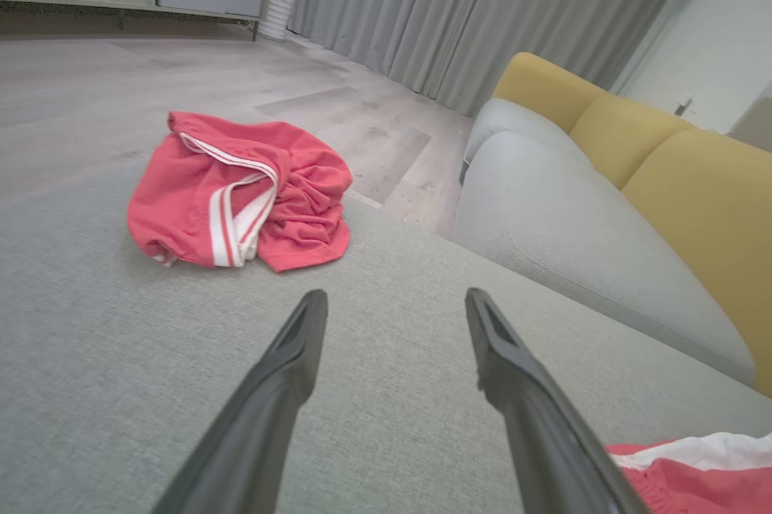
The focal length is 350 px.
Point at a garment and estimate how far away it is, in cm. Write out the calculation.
Pixel: (242, 186)
Edge pixels: (137, 186), (340, 198)
Size in the image = √((340 - 137)² + (198 - 186)²) = 203 px
Physical size ≈ 16.3 cm
Distance = focal length · physical size / size in the image = 350 · 16.3 / 203 = 28.1 cm
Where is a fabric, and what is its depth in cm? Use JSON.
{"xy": [545, 218], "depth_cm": 69.8}
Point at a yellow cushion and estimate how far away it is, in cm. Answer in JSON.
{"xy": [621, 129], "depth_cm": 174.8}
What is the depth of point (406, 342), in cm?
26.1
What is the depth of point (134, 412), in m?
0.169
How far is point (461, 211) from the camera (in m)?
1.047
